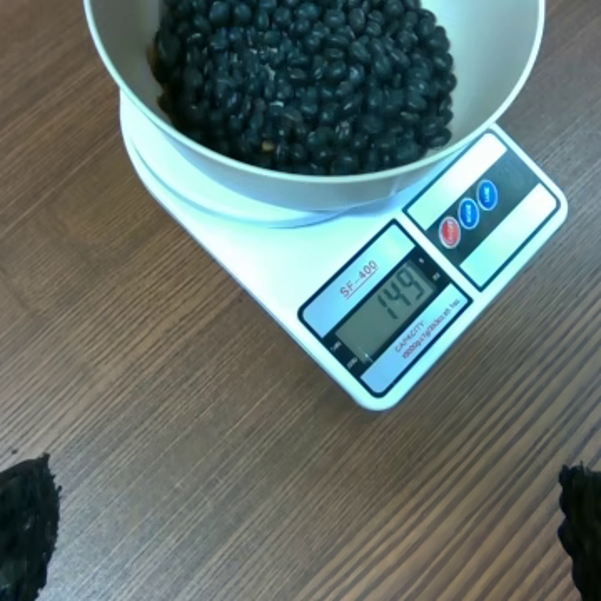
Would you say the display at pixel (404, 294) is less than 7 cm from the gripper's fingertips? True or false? False.
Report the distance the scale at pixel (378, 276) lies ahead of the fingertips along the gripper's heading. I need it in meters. 0.165 m.
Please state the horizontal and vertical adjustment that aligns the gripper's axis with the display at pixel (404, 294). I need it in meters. 0.040 m right, then 0.038 m down.
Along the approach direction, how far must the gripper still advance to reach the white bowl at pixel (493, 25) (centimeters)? 18.5 cm.
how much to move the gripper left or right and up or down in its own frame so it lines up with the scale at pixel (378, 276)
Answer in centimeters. 2.7 cm right, then 2.9 cm down.
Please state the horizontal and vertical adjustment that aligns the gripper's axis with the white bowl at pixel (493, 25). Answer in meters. 0.073 m right, then 0.077 m up.
